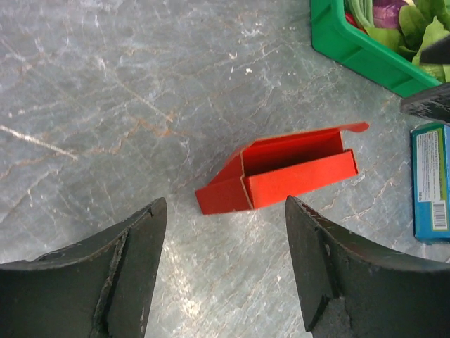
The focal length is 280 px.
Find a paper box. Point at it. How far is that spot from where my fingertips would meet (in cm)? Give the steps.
Where the fingertips would meet: at (224, 205), depth ≈ 14.9 cm
Paper box: at (275, 155), depth ≈ 25.2 cm
Ahead = object depth - fingertip depth = 25.2 - 14.9 = 10.3 cm
Right of the fingertips ≈ 4.5 cm
Down from the fingertips ≈ -3.3 cm
Straight-line distance = √(ahead² + right² + down²) = √(10.3² + 4.5² + (-3.3)²) = 11.7 cm
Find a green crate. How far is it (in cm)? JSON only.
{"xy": [336, 39], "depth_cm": 36.8}
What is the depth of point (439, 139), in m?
0.43
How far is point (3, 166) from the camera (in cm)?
19.1
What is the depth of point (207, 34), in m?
0.31
